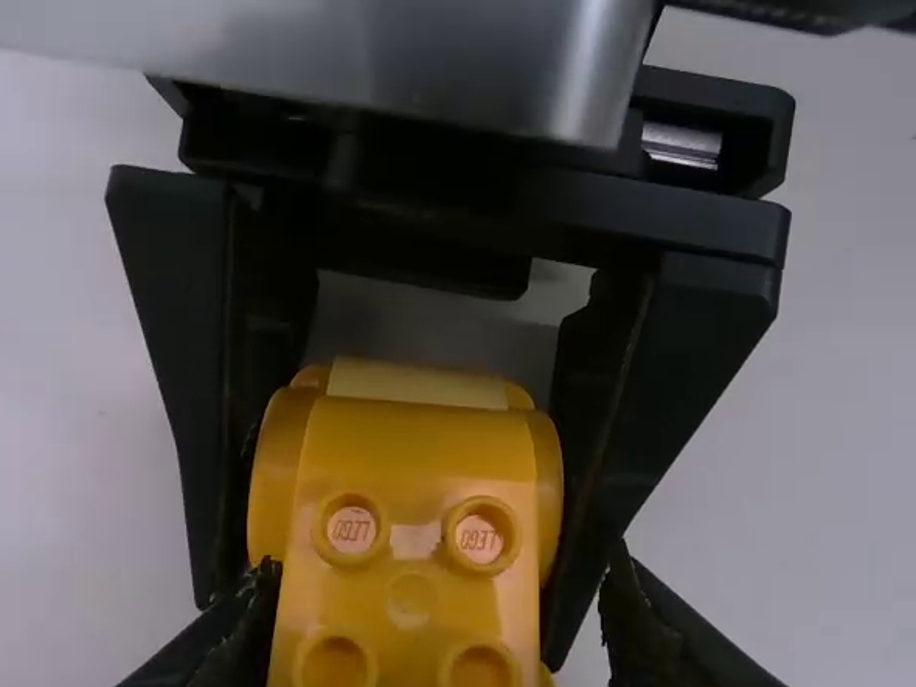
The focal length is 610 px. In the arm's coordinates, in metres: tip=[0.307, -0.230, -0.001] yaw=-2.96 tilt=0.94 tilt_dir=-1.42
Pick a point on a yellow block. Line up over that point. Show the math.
Yellow block: at (412, 510)
Where the gripper would land: (435, 594)
Offset right in the image ≈ -0.003 m
Offset up in the image ≈ 0.009 m
Image right, in the arm's axes = (cos(yaw), sin(yaw)) = (cos(-2.96), sin(-2.96)) = (-0.984, -0.181)
Image up, in the arm's axes = (-sin(yaw), cos(yaw)) = (0.181, -0.984)
Move = offset right · image right + offset up · image up = -0.003 · (-0.984, -0.181) + 0.009 · (0.181, -0.984) = (0.005, -0.008) m
New position = tip + move = (0.307, -0.230) + (0.005, -0.008) = (0.312, -0.238) m
Distance to move = √(0.005² + (-0.008)²) = 0.009 m
Lined up before moving (within 0.02 m)? 0.009 < 0.02, so yes
